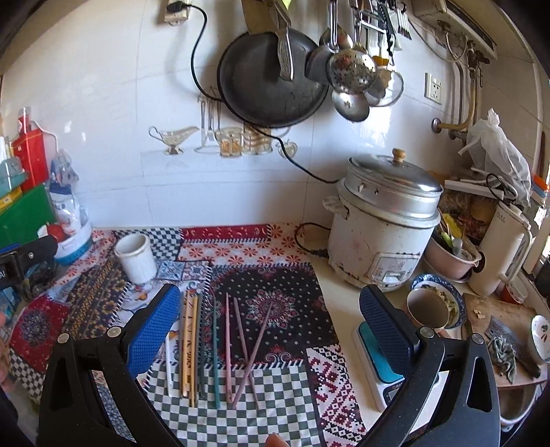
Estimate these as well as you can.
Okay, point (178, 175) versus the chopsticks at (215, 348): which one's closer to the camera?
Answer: Pretty sure it's the chopsticks at (215, 348).
